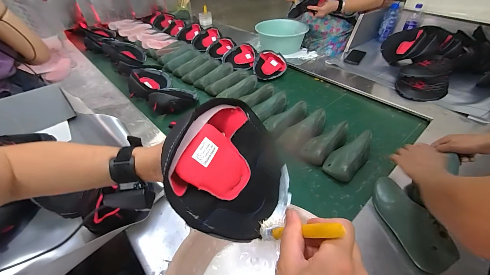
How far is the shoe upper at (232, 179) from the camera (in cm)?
32.2
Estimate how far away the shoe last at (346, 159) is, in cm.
72.1
